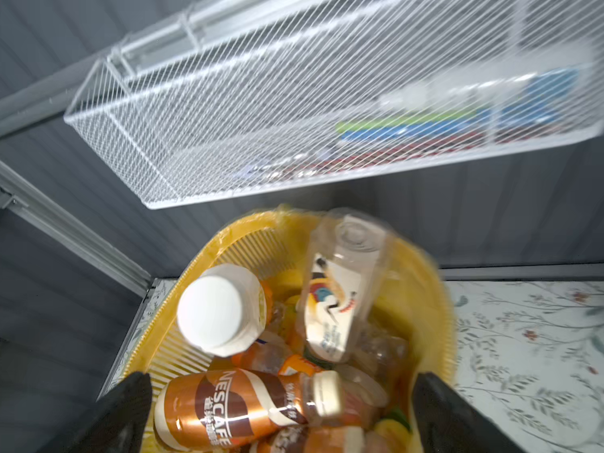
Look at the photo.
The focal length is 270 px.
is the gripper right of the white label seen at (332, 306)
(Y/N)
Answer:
N
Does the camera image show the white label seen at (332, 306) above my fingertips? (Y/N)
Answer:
Y
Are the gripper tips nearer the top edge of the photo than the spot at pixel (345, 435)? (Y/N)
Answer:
Y
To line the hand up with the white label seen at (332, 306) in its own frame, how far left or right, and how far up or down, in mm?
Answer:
Right: 43 millimeters and down: 64 millimeters
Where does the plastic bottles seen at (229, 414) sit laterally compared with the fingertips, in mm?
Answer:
Left: 41 millimeters
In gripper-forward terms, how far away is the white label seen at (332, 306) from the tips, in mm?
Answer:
112 millimeters
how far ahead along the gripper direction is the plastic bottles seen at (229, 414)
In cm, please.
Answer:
7.0 centimeters
